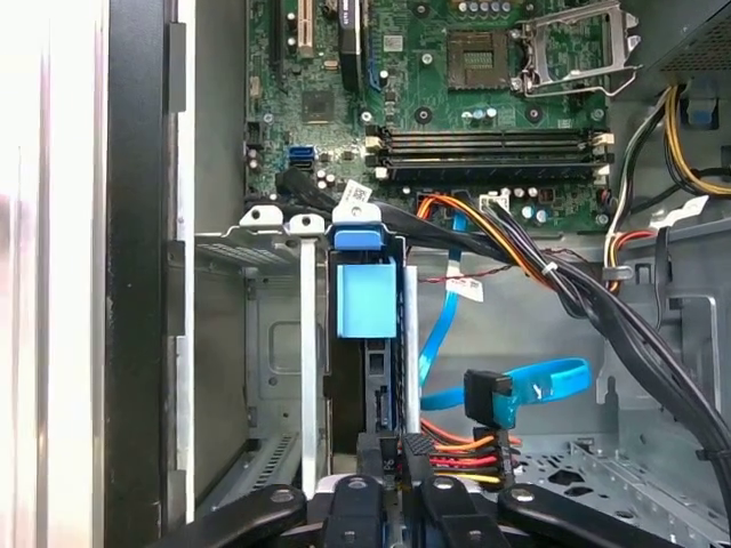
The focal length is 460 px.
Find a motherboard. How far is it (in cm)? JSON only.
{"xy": [400, 97], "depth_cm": 30.8}
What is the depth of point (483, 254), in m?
0.25
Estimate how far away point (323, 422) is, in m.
0.17
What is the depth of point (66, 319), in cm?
32.2
